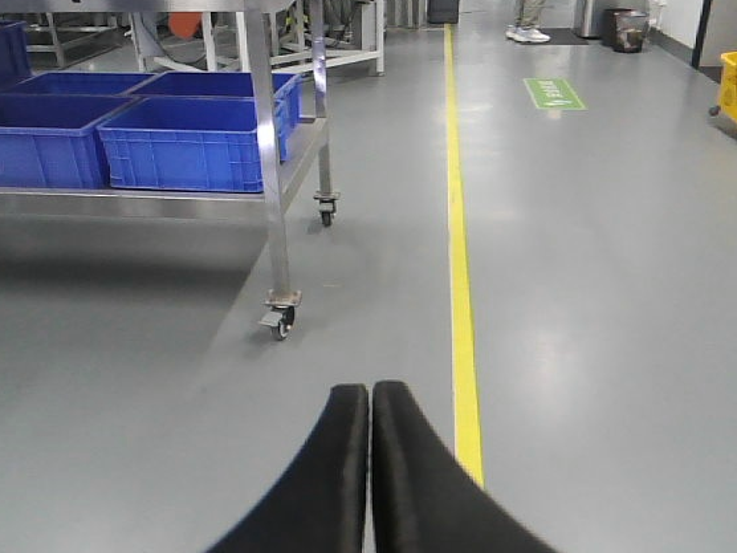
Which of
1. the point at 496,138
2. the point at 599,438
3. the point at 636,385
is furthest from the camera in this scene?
the point at 496,138

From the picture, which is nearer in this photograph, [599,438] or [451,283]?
[599,438]

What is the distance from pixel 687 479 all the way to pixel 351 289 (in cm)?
104.1

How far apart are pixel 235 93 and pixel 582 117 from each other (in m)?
2.160

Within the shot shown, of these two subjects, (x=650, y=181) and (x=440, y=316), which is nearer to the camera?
(x=440, y=316)

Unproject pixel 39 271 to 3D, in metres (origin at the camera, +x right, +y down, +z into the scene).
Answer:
(-1.082, -0.018, 2.169)

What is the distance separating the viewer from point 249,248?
2.288 metres

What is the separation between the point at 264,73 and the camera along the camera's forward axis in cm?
149.1

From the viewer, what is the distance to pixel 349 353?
5.677ft

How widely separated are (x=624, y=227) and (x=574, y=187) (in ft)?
1.330

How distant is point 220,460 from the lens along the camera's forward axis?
55.15 inches

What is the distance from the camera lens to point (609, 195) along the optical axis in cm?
264.8

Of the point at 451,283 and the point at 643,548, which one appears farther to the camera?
the point at 451,283

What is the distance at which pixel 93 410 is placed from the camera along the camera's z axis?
1551mm

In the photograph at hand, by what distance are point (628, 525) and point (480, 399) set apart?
1.394 ft

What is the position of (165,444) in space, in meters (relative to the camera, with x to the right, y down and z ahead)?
(-0.444, 0.368, 1.444)

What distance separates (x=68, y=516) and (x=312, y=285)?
970 mm

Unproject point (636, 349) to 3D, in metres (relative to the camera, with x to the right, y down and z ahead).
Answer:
(0.698, 0.190, 1.729)

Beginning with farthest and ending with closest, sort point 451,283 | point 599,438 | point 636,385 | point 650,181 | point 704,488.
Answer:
point 650,181
point 451,283
point 636,385
point 599,438
point 704,488

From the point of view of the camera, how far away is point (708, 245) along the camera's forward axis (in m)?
2.253

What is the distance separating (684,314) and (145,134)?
1.543 metres

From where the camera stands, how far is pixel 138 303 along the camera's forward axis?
6.498 feet

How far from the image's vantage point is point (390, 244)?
7.533 feet
